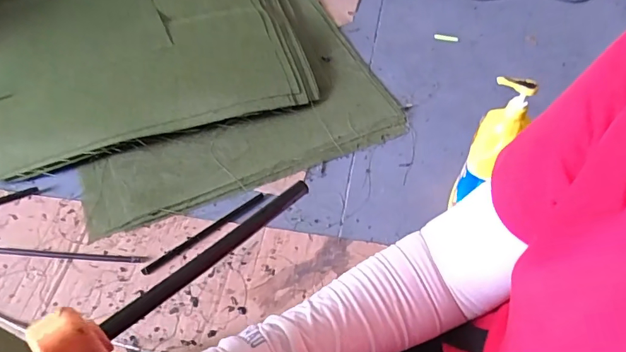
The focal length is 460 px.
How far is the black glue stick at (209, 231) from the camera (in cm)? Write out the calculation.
Edge pixels: (142, 274), (266, 195)
True span ≈ 27.9 cm
Span in the image = √((266 − 142)² + (274 − 195)²) = 147 px
Distance from the camera = focal length × true span / span in the image = 460 × 27.9 / 147 = 87.3 cm
